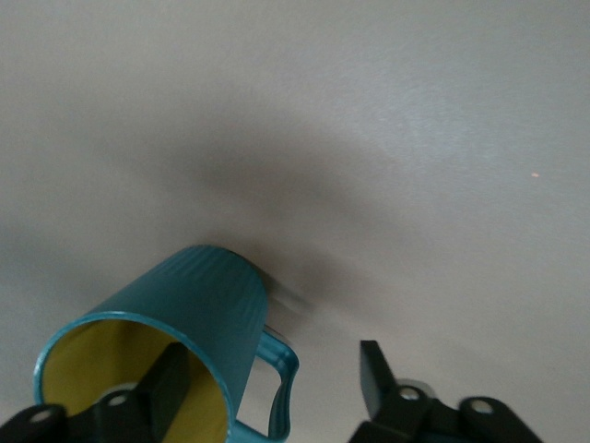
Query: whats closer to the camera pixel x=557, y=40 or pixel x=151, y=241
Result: Closer: pixel x=557, y=40
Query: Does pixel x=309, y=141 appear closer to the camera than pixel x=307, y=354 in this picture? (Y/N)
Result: Y.
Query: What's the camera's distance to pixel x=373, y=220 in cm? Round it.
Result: About 20 cm.
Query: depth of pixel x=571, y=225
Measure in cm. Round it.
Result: The camera is 19 cm from pixel x=571, y=225.
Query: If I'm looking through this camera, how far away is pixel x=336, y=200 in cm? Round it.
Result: Its depth is about 20 cm.
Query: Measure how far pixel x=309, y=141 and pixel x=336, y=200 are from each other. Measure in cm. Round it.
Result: Straight line: 4 cm.
